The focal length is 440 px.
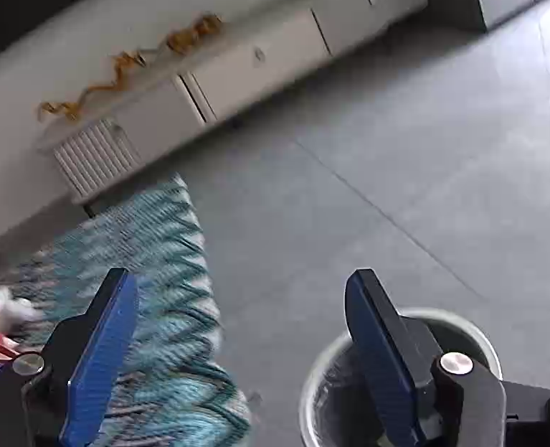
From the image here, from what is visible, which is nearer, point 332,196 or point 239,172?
point 332,196

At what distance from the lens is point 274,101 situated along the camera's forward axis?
196.7cm

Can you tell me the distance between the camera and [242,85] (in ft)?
5.683

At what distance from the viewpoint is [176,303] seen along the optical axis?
454mm

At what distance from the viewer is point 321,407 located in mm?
553

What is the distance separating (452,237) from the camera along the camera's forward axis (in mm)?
987

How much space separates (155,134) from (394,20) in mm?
1199

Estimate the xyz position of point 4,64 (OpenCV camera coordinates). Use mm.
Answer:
(-1180, -668, 1575)

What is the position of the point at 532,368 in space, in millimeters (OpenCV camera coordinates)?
(465, 274, 672)

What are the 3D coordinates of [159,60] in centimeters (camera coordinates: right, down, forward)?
(-49.2, -69.1, 175.3)

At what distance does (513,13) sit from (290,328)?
1752 millimetres

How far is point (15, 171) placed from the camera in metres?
1.830

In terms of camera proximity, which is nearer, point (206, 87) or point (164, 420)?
point (164, 420)

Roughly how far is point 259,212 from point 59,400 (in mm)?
1312

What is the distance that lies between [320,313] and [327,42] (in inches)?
49.21

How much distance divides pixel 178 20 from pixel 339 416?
1.742 m

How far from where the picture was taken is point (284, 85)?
180.2cm

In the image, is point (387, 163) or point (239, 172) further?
point (239, 172)

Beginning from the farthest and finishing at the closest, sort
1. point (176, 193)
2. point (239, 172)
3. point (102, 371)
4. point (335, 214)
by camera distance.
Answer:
point (239, 172), point (335, 214), point (176, 193), point (102, 371)

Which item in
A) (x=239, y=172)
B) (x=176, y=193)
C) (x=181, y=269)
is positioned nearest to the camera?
(x=181, y=269)

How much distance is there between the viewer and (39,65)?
64.42 inches

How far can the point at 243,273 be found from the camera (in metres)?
1.199

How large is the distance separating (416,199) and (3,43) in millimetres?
1708
